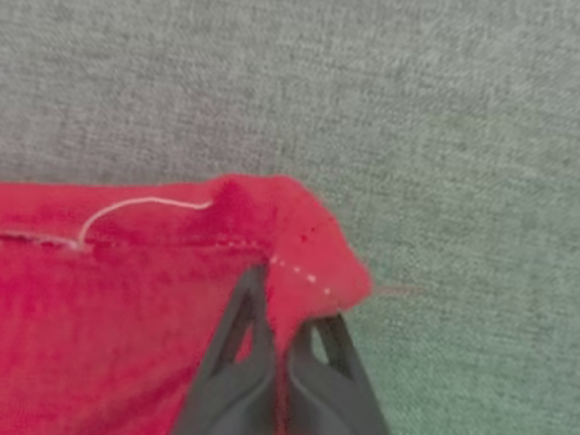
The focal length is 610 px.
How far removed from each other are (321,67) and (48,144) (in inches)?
2.14

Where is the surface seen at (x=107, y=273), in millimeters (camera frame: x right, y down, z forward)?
(-32, 10, 108)

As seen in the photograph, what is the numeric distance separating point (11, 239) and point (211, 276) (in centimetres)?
3.6

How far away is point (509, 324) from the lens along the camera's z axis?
119mm

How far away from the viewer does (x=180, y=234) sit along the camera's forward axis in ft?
0.36

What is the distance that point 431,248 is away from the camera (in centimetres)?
11.9

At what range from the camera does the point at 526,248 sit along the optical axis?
12.0 centimetres

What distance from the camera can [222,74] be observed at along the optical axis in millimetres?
117

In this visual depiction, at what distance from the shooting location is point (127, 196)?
0.11 meters

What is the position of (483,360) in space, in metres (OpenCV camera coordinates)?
(0.037, 0.027, 0.119)

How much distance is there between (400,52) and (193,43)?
0.134 feet

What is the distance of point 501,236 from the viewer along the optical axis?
0.392ft

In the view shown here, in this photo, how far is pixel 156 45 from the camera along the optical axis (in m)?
0.12

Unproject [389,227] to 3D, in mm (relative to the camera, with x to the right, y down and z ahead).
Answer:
(19, 2, 118)

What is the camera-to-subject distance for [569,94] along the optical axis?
0.12 metres

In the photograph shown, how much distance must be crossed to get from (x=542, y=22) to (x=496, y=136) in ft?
0.09
